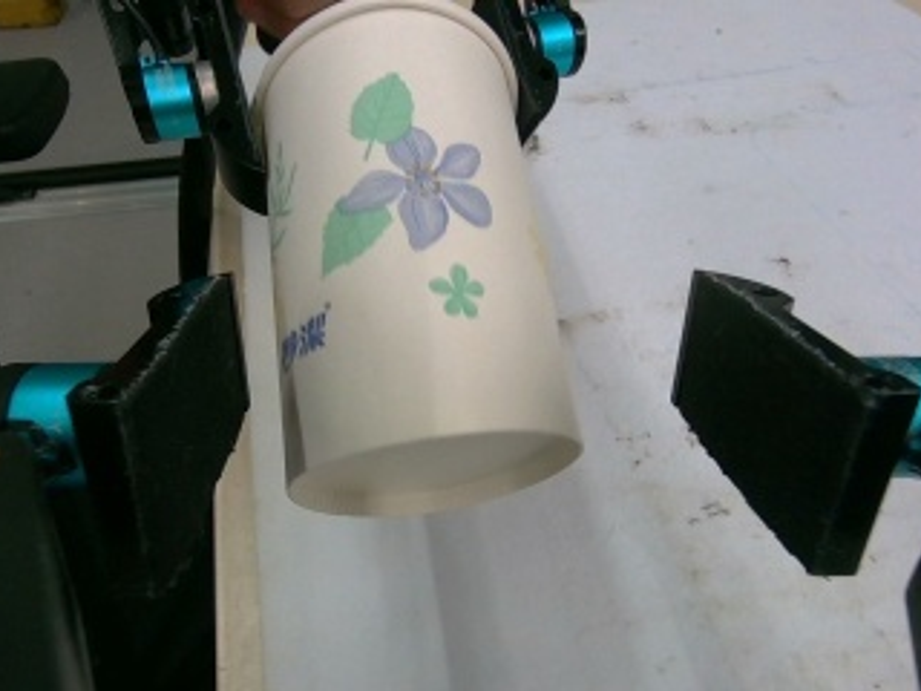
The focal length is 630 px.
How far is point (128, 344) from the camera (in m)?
1.106
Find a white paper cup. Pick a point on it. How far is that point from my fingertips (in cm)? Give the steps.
Where the fingertips would meet: at (460, 381), depth ≈ 11.2 cm
White paper cup: at (430, 418), depth ≈ 9.3 cm
Forward = object depth - fingertip depth = 9.3 - 11.2 = -1.9 cm
Right of the fingertips ≈ -0.6 cm
Down from the fingertips ≈ 0.4 cm
Distance = sqrt(forward^2 + right^2 + down^2) = sqrt((-1.9)^2 + (-0.6)^2 + 0.4^2) = 2.0 cm
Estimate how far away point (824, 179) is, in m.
0.342
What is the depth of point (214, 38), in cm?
12.5
